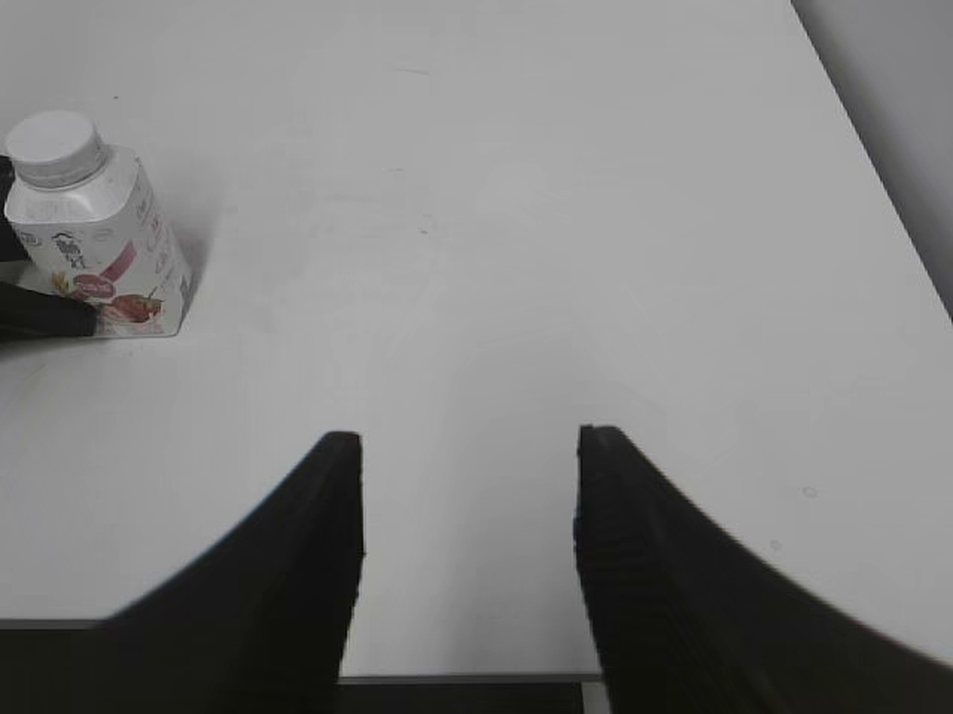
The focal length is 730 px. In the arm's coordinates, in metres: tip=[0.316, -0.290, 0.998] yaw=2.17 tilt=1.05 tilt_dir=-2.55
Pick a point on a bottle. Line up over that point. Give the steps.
Bottle: pixel (93, 238)
Spot straight below the gripper: (458, 712)
Offset right in the image ≈ -0.176 m
Offset up in the image ≈ 0.195 m
Image right, in the arm's axes = (cos(yaw), sin(yaw)) = (cos(2.17), sin(2.17)) = (-0.564, 0.826)
Image up, in the arm's axes = (-sin(yaw), cos(yaw)) = (-0.826, -0.564)
Move = offset right × image right + offset up × image up = -0.176 × (-0.564, 0.826) + 0.195 × (-0.826, -0.564) = (-0.062, -0.255) m
Goal = tip + move = (0.316, -0.290) + (-0.062, -0.255) = (0.254, -0.545) m
Distance to move = √((-0.062)² + (-0.255)²) = 0.262 m
Lined up before the move (within 0.02 m)? 0.262 ≥ 0.02, so no
